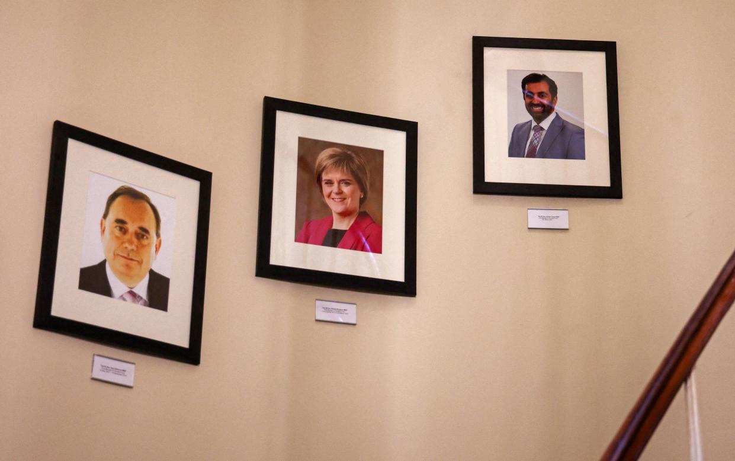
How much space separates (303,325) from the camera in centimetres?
466

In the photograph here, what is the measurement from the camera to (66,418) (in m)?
3.86

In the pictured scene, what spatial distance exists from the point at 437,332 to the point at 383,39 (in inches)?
65.4

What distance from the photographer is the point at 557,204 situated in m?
5.06

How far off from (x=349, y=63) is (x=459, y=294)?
140 cm

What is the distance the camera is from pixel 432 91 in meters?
5.20

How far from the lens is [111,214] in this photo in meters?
4.27

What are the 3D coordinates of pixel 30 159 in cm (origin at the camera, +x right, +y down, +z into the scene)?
(-144, -30, 402)

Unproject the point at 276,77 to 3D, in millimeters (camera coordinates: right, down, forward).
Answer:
(-481, -812, 4992)

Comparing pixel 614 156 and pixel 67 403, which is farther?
pixel 614 156

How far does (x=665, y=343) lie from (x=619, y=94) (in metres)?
1.42

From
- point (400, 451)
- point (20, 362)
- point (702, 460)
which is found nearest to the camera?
point (702, 460)

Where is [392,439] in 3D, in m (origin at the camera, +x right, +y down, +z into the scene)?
(0.12, 1.02, 4.58)

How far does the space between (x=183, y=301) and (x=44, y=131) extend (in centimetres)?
99

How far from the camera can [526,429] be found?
4.67 meters

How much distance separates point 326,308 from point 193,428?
0.89m

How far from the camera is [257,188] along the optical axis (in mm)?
4770

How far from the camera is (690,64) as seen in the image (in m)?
5.30

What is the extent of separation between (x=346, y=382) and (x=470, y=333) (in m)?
0.69

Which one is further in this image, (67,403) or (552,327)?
(552,327)

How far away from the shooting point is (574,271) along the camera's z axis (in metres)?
4.94

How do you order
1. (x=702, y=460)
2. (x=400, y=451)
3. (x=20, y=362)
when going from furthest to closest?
(x=400, y=451), (x=20, y=362), (x=702, y=460)
